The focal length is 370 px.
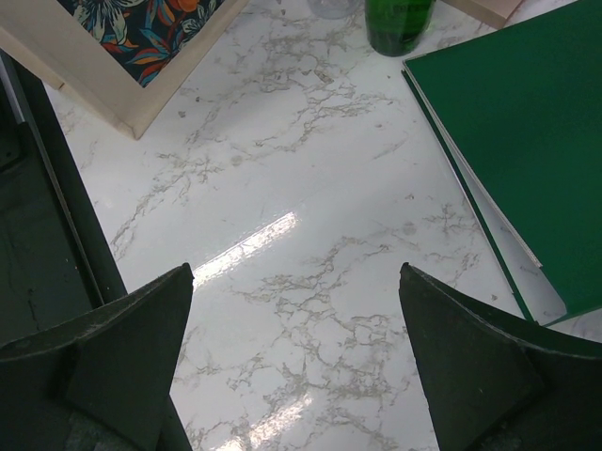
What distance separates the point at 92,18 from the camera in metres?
0.328

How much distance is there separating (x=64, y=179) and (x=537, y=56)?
53.1 centimetres

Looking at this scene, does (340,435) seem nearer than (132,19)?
Yes

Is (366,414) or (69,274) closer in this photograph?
(366,414)

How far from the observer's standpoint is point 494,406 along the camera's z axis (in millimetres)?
78

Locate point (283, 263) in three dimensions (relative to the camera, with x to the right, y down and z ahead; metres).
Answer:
(-0.016, 0.037, 0.366)

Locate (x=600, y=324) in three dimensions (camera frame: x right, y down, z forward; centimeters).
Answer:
(25.8, 8.4, 31.1)

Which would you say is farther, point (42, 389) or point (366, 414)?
point (366, 414)

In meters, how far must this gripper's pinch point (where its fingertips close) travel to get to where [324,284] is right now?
0.211

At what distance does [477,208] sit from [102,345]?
0.340m

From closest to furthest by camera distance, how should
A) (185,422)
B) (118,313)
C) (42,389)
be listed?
1. (42,389)
2. (118,313)
3. (185,422)

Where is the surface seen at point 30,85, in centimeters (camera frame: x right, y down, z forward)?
(-35.1, -18.5, 47.5)

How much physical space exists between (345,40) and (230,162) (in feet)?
0.627

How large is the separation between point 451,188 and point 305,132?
0.160 m

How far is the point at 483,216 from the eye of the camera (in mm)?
338

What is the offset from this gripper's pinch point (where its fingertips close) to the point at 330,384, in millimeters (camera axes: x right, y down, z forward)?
(30, 123, 184)

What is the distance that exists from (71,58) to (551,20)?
47.3 centimetres

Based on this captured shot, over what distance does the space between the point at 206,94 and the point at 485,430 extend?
1.397ft

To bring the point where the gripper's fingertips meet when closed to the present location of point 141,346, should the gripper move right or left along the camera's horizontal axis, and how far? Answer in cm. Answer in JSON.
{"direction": "left", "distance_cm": 4.2}

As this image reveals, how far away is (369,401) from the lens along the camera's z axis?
12.79 inches

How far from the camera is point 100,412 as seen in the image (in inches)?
3.18

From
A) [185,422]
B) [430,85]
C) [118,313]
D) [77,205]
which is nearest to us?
[118,313]

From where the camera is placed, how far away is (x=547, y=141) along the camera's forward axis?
31.3 cm

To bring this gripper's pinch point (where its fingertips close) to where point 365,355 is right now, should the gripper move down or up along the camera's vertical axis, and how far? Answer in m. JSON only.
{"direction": "down", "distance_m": 0.097}

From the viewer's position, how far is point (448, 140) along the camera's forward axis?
341 millimetres

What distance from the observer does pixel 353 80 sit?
1.322ft

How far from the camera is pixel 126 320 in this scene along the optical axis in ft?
0.306
